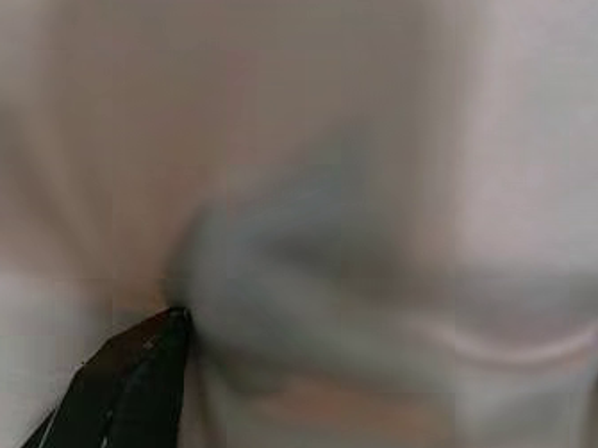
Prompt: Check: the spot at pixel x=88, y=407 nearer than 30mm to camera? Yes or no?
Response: No.

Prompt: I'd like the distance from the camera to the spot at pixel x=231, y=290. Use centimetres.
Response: About 9.6cm.

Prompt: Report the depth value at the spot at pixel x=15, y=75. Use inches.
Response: About 3.4in.

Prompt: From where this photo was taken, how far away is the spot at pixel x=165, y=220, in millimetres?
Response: About 95mm.

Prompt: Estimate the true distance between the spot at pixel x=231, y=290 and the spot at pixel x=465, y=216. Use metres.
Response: About 0.032m.

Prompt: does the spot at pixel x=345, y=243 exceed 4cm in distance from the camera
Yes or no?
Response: Yes.

